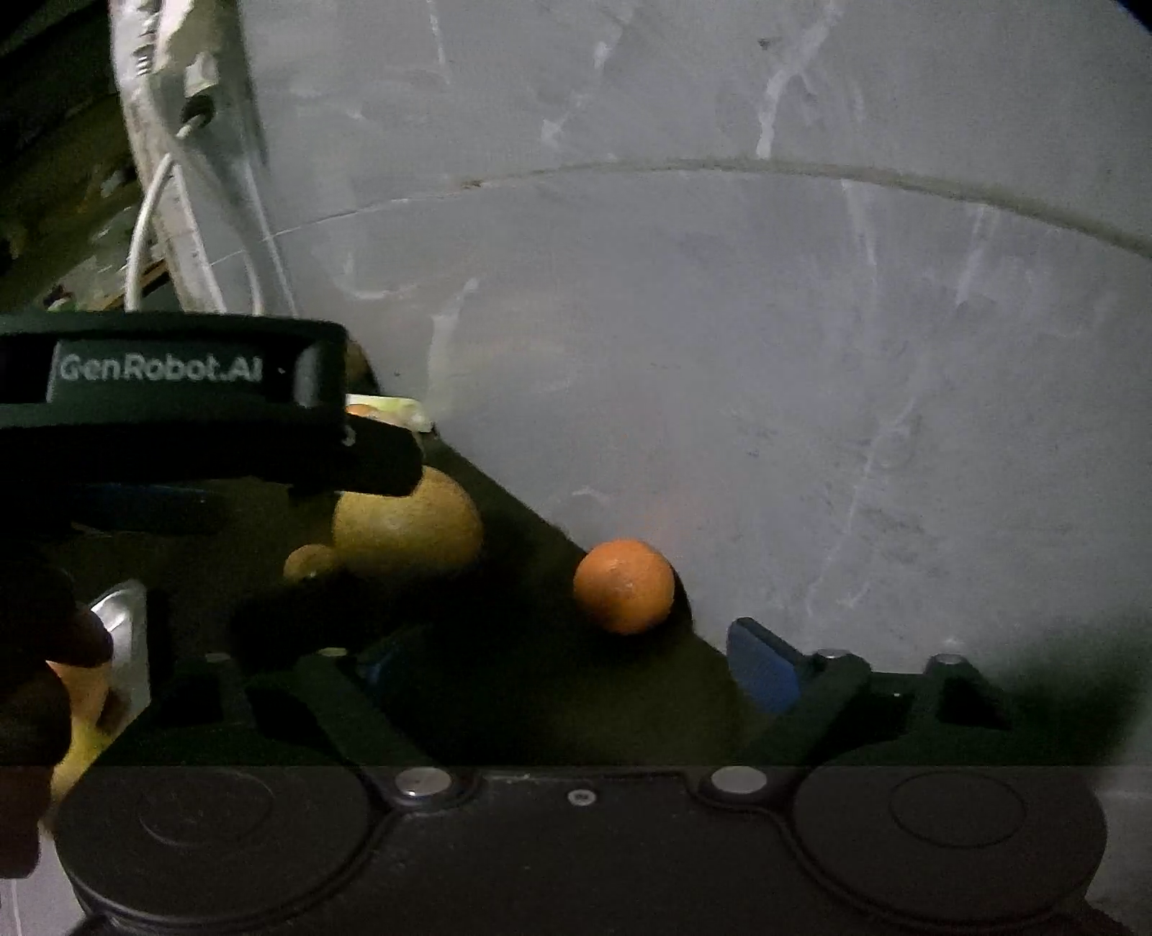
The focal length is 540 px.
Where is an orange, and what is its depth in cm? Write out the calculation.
Position in the image: (624, 585)
Edges: (585, 556), (668, 618)
Apparent span = √((668 − 585)² + (618 − 556)²) = 104 px
Physical span ≈ 3.5 cm
Distance = focal length × physical span / apparent span = 540 × 3.5 / 104 = 18.2 cm
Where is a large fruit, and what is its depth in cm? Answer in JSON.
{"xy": [410, 533], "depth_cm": 18.5}
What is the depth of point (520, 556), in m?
0.220
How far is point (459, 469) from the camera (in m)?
0.277
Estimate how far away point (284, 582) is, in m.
0.227
